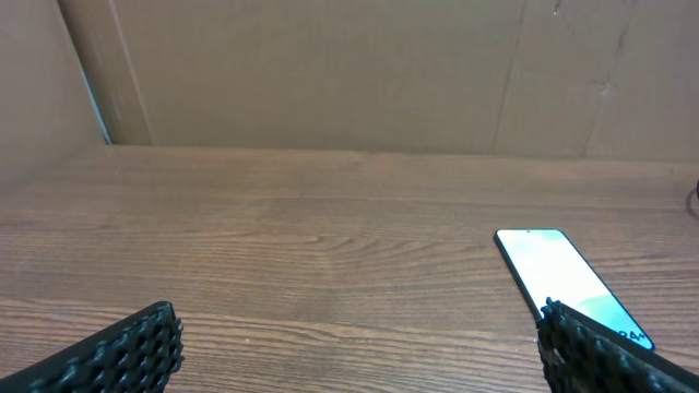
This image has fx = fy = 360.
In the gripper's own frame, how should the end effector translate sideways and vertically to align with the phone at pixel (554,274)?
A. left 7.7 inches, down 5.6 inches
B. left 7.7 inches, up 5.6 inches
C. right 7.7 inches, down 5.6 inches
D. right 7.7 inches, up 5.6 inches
C
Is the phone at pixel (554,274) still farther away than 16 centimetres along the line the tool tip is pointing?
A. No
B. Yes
B
